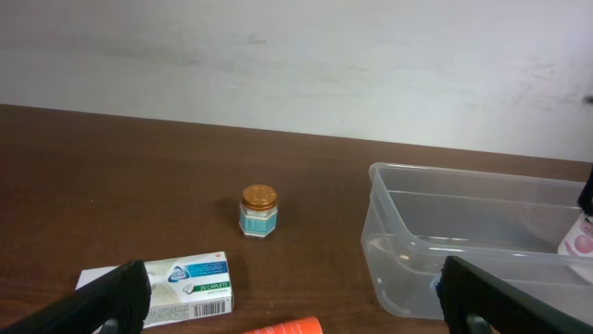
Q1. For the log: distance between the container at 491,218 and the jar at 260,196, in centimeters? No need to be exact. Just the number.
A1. 28

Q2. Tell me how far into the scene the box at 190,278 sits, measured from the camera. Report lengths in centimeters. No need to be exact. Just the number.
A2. 26

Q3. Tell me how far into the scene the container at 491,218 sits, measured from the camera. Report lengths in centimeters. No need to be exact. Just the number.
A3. 37

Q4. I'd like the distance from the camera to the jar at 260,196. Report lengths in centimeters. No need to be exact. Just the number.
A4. 34

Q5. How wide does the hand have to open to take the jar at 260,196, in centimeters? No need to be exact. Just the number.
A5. 4

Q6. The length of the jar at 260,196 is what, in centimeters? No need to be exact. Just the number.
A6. 6

